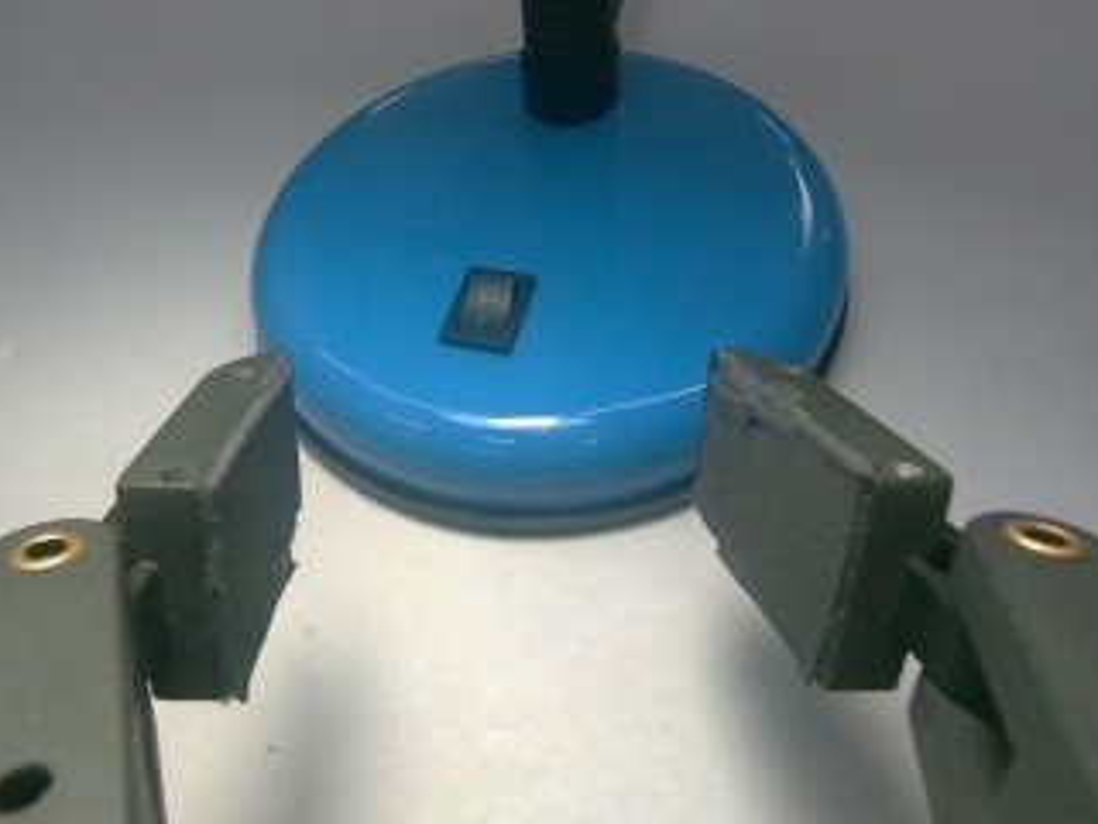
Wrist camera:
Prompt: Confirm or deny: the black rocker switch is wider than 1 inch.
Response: no

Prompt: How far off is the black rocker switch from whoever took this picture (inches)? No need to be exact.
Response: 6 inches

